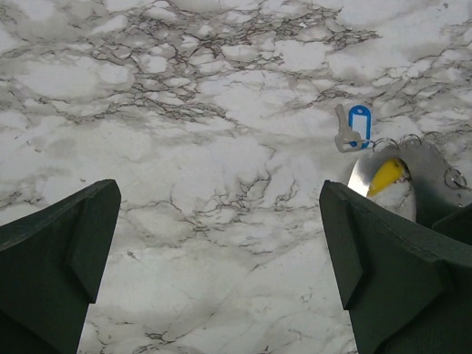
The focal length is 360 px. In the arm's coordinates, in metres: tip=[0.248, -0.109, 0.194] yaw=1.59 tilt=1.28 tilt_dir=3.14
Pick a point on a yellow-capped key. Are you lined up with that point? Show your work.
Yellow-capped key: at (391, 171)
Spot straight below the gripper: (215, 248)
Gap right in the image ~ 0.170 m
Gap up in the image ~ 0.072 m
Image right, in the arm's axes = (cos(yaw), sin(yaw)) = (cos(1.59), sin(1.59)) = (-0.019, 1.000)
Image up, in the arm's axes = (-sin(yaw), cos(yaw)) = (-1.000, -0.019)
Move = gap right * image right + gap up * image up = 0.170 * (-0.019, 1.000) + 0.072 * (-1.000, -0.019) = (-0.075, 0.169) m
Goal = tip + move = (0.248, -0.109) + (-0.075, 0.169) = (0.173, 0.060) m
Length of the move = sqrt((-0.075)**2 + 0.169**2) = 0.185 m
Lined up (within 0.02 m)? 0.185 >= 0.02, so no
